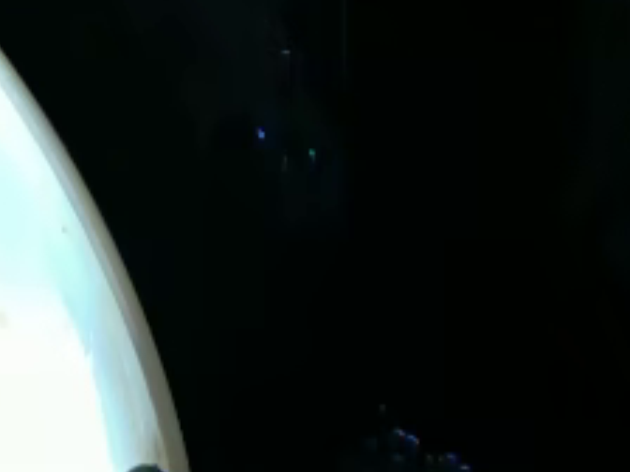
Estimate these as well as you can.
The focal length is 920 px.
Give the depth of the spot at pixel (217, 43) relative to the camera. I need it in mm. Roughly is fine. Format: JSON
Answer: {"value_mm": 94}
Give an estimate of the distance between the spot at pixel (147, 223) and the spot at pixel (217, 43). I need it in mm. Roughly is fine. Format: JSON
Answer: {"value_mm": 21}
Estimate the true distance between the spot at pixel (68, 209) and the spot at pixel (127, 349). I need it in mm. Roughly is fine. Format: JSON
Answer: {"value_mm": 16}
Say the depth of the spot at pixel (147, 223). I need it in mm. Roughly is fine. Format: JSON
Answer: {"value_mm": 98}
